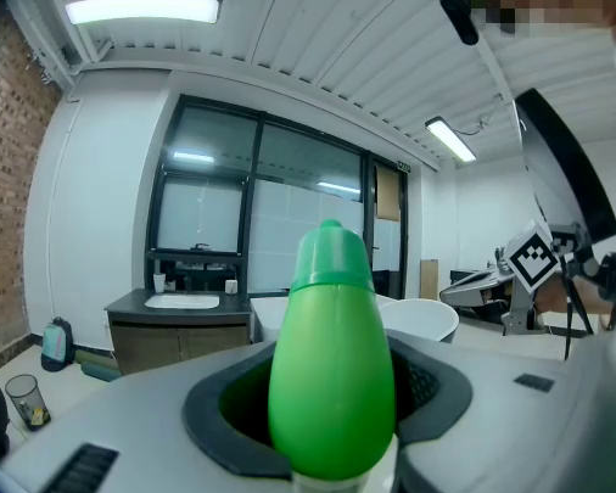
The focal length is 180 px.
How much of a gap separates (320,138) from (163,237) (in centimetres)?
208.2

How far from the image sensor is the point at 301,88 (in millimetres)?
1552

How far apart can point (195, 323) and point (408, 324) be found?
157.1 centimetres

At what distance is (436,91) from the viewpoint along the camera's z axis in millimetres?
1346

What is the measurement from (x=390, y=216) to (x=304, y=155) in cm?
157.3

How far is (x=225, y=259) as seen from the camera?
168.6 centimetres

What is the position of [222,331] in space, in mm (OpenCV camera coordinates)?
(-449, 441, 881)

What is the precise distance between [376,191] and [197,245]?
2.385 metres

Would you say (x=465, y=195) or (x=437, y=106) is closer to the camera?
(x=437, y=106)

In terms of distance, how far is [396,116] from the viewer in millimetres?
1909

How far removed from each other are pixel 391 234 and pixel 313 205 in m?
1.393

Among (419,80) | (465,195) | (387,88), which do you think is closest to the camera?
(419,80)

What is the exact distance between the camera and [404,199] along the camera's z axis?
2.799 metres

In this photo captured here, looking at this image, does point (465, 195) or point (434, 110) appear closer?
point (434, 110)

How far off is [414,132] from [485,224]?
1892 mm

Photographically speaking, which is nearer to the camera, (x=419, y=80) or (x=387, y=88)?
(x=419, y=80)

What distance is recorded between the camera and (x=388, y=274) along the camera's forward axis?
9.036ft

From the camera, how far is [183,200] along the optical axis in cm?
155.4

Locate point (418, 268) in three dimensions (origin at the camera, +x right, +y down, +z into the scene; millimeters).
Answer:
(1739, 360, 2627)

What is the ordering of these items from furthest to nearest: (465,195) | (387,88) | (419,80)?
(465,195) → (387,88) → (419,80)

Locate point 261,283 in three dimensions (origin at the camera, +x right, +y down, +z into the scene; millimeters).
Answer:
(-495, 384, 1918)

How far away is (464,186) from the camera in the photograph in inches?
98.78

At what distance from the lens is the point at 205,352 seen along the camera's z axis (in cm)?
83.9
